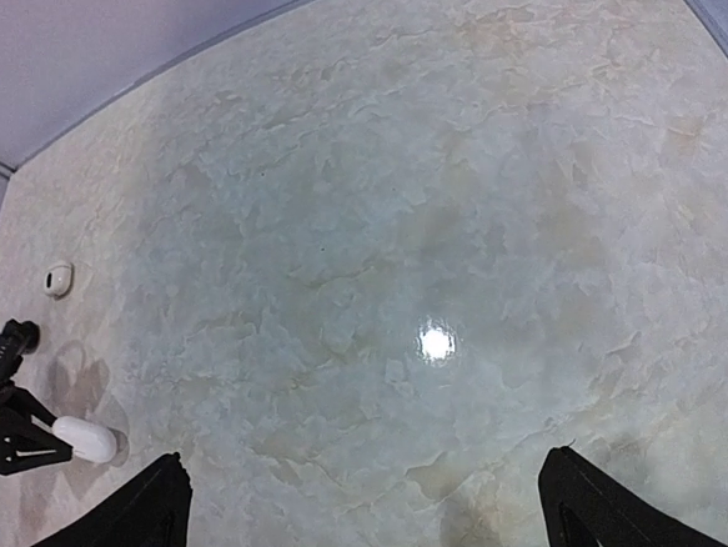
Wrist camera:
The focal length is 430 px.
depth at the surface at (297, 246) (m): 0.342
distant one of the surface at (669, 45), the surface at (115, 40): surface at (115, 40)
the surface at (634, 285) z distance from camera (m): 0.245
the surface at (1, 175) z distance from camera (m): 0.658
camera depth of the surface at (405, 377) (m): 0.281
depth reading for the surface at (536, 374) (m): 0.253
